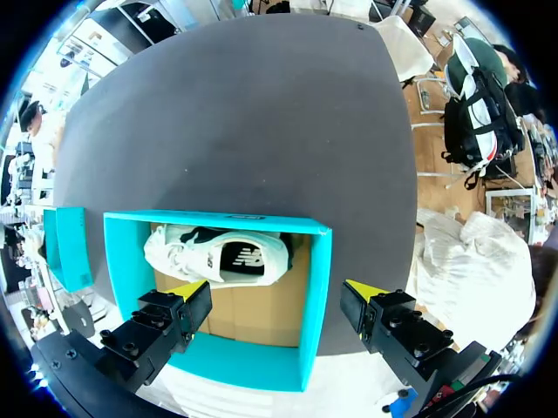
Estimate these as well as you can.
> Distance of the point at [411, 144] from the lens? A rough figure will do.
Approx. 31 cm.
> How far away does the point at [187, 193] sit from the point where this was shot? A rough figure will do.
Approx. 35 cm.
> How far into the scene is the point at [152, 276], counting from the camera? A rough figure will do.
Approx. 35 cm.
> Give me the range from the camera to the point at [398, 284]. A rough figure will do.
Approx. 32 cm.
